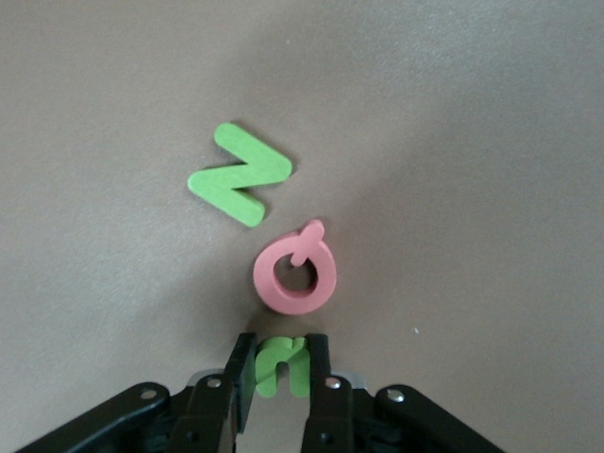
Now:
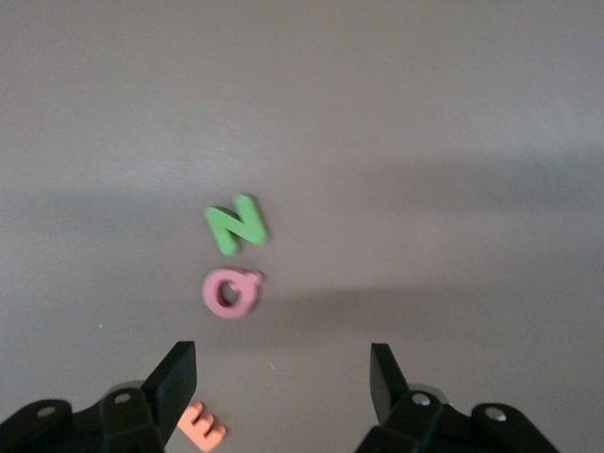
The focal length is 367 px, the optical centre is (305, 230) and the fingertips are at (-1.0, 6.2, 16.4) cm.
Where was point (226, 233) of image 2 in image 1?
[236, 193]
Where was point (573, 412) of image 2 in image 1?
out of view
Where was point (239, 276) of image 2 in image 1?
[293, 240]
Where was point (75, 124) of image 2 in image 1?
out of view
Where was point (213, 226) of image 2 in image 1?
[214, 198]
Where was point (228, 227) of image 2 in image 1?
[234, 185]
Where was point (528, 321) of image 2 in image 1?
out of view
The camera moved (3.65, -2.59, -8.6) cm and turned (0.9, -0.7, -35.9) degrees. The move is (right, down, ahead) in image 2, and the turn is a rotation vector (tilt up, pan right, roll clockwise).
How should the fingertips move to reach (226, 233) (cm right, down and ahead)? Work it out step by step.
Same point in image 1: (236, 193)
Lens distortion: small
Without the rotation = (236, 193) rotated by (-0.9, 0.7, 35.9) degrees = (273, 167)
Disparity in y = 167 - 233 = -66 px
Pixels from centre = 167 - 230 = -63 px
Depth = (focal length * move down - pixels from centre * move ahead) / disparity = (367 * (-2.59) - (-63) * (-8.6)) / (-66) = (-950.53 - 541.8) / (-66) = -1492.33 / (-66) = 22.6 cm
Right of the camera = (x - centre x) * depth / focal length = (226 - 305) * 22.6 / 367 = -4.9 cm
Down from the camera = (y - centre y) * depth / focal length = (233 - 230) * 22.6 / 367 = 0.2 cm
Offset = (right, down, depth) - fingertips = (-4.9, 0.2, 22.6) - (-1.0, 6.2, 16.4) = (-3.9, -6.0, 6.2) cm
Would closing now pinch that exact spot? no
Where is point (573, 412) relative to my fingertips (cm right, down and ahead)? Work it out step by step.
Same point in image 1: out of view, so can't triangulate
Estimated depth ~ 22.4 cm
Right of the camera ~ 16.5 cm
Down from the camera ~ 11.2 cm
Offset = (right, down, depth) - fingertips = (16.5, 11.2, 22.4) - (-1.0, 6.2, 16.4) = (17.5, 5.0, 6.0) cm
Would closing now pinch that exact spot? no
